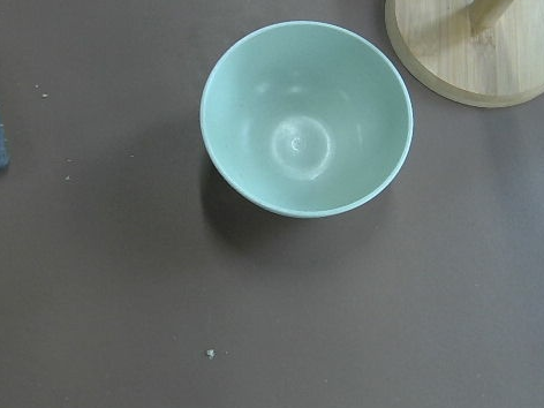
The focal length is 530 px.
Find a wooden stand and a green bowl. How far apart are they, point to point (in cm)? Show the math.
Wooden stand: pixel (481, 17), depth ~ 40.1 cm
Green bowl: pixel (307, 112), depth ~ 38.0 cm
Gap across the image ~ 15.1 cm
Depth gap = 40.1 - 38.0 = 2.1 cm
Distance = sqrt(gap across the image**2 + depth gap**2) = sqrt(15.1**2 + 2.1**2) = 15.2 cm
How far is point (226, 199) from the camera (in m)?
0.374
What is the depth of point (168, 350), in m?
0.343
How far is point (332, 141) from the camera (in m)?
0.376
